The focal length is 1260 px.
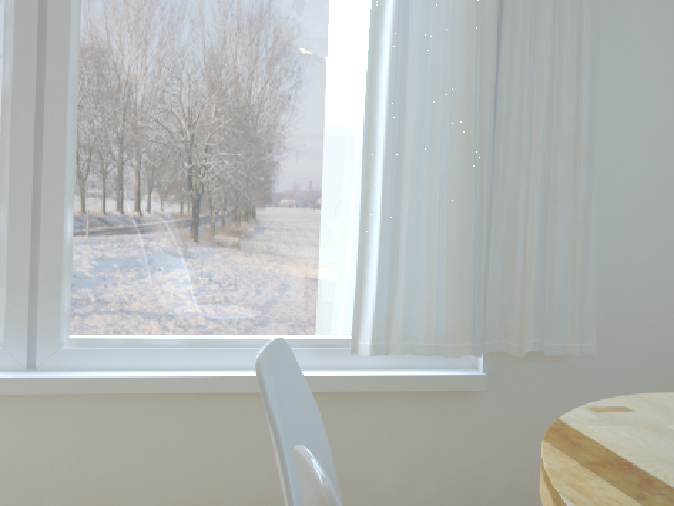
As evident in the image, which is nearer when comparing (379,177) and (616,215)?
(379,177)

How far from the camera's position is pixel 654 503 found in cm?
190

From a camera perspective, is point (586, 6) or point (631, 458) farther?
point (586, 6)

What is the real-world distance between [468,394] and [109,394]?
3.61 feet

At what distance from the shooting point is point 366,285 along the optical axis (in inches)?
150

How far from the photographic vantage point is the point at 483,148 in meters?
3.80

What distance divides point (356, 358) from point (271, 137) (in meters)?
0.74

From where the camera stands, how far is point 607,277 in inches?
159

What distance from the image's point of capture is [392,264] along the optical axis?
3.83 meters

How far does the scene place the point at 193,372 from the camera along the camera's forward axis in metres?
3.81

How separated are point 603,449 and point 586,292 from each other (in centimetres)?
175

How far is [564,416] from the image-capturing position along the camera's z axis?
98.5 inches

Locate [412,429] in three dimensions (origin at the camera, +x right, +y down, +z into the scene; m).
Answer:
(0.24, 0.55, 3.96)

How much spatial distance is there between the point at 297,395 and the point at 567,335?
1.81 m

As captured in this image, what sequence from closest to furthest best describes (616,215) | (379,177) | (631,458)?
(631,458) < (379,177) < (616,215)

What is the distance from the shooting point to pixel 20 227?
3.72 meters

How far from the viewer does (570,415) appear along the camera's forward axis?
252 centimetres

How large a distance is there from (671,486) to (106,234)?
7.28 ft

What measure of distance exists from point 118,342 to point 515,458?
130 cm

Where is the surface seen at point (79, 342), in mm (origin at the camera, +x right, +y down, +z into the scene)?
(-756, 263, 3808)

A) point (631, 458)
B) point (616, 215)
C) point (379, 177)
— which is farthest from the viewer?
point (616, 215)

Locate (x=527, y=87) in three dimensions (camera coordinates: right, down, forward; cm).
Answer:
(59, -51, 385)
